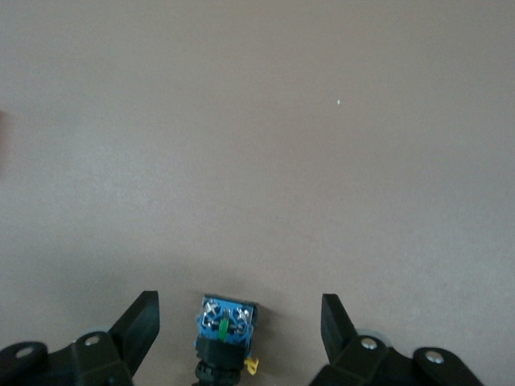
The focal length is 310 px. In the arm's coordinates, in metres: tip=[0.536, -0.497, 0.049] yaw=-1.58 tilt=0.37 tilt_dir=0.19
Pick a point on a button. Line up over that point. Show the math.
Button: pixel (226, 331)
Going straight down, the gripper lands at: (247, 309)
Gap right in the picture ~ -0.012 m
Gap up in the picture ~ -0.012 m
Picture right, in the arm's axes = (cos(yaw), sin(yaw)) = (cos(-1.58), sin(-1.58)) = (-0.009, -1.000)
Picture up, in the arm's axes = (-sin(yaw), cos(yaw)) = (1.000, -0.009)
Move = gap right * picture right + gap up * picture up = -0.012 * (-0.009, -1.000) + (-0.012) * (1.000, -0.009) = (-0.012, 0.012) m
Goal = tip + move = (0.536, -0.497) + (-0.012, 0.012) = (0.524, -0.485) m
Length of the move = sqrt((-0.012)**2 + 0.012**2) = 0.017 m
Lined up before the move (within 0.02 m)? 0.017 < 0.02, so yes
